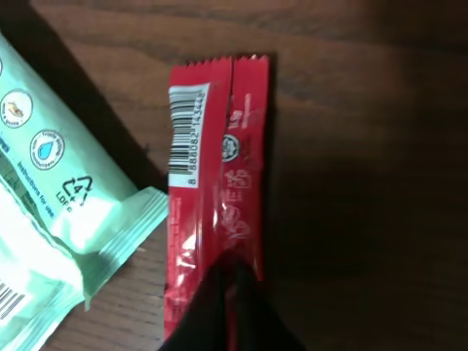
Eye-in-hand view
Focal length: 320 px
Operator: What should the robot do to move the mint packet seen at <47, 217> to where the red stick packet seen at <218, 87> is? Give the distances along the camera's left/right, up/down and forward/back. Use inches.
Robot: right 2.1, up 1.6 and back 0.1
Operator: Assuming the fingertips can cover 1.2 inches in a straight line, is the barcode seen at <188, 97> close enough for them to reach? Answer yes or no.
Robot: No.
